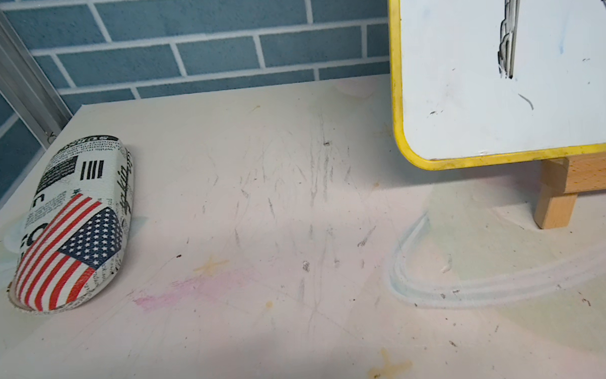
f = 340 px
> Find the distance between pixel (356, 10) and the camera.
About 39.6 centimetres.
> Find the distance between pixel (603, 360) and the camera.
About 14.5 centimetres.
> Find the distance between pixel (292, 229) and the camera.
About 24.8 centimetres.
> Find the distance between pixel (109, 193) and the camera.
About 26.4 centimetres.
